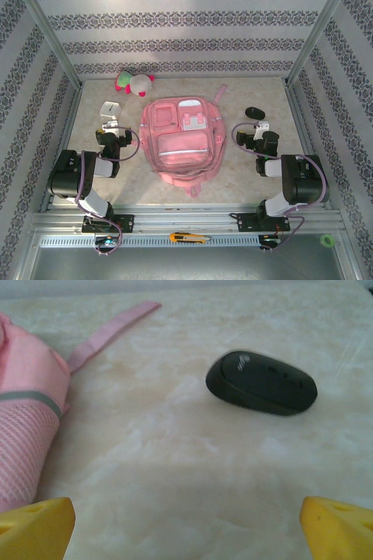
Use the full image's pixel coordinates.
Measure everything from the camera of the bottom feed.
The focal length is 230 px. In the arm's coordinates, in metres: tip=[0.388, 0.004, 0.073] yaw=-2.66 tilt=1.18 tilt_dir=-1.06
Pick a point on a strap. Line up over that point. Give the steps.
Strap: at (111, 329)
Spot straight below the gripper: (196, 547)
Error right in the image ≈ -0.107 m
Error up in the image ≈ 0.271 m
Image right, in the arm's axes = (cos(yaw), sin(yaw)) = (cos(-2.66), sin(-2.66)) = (-0.886, -0.463)
Image up, in the arm's axes = (-sin(yaw), cos(yaw)) = (0.463, -0.886)
Move = error right · image right + error up · image up = -0.107 · (-0.886, -0.463) + 0.271 · (0.463, -0.886) = (0.220, -0.191) m
New position = tip + move = (0.388, 0.004) + (0.220, -0.191) = (0.608, -0.187) m
Distance to move = √(0.220² + (-0.191)²) = 0.291 m
Lined up before moving (within 0.02 m)? 0.291 ≥ 0.02, so no
